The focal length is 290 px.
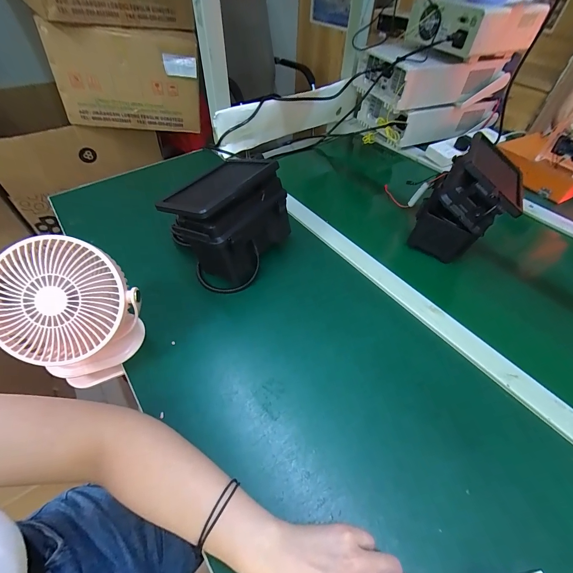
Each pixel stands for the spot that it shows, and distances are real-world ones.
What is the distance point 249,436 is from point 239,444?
0.014m

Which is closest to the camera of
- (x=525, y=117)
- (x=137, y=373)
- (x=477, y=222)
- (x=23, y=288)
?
(x=23, y=288)

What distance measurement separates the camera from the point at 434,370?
421 millimetres

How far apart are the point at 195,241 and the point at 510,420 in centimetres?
49.2

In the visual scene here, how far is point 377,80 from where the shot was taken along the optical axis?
73.9 cm

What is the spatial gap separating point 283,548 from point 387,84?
0.944 meters

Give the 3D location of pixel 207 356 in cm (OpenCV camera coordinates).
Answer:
(-11.4, 10.2, 42.6)

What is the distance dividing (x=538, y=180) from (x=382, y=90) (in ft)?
1.472

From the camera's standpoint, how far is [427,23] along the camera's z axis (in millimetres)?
721

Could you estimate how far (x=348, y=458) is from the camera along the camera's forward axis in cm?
35.0

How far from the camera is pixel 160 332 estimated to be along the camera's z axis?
0.445 metres

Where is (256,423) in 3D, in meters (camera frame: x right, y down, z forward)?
(-0.037, 0.171, 0.368)

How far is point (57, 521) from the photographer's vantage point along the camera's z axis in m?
0.389

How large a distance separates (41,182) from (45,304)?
1.155 m

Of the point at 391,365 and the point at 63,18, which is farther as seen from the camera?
the point at 63,18

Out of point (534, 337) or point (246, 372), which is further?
point (534, 337)

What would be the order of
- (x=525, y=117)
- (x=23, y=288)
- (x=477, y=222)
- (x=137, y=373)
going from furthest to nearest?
(x=525, y=117) → (x=477, y=222) → (x=137, y=373) → (x=23, y=288)

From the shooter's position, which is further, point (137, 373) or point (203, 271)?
point (203, 271)

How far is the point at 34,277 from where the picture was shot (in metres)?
0.339

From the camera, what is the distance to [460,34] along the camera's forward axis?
2.176 ft

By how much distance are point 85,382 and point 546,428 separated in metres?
0.610

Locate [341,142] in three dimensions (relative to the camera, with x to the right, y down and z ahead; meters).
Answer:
(0.178, -0.466, 0.954)

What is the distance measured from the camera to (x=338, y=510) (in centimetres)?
31.4
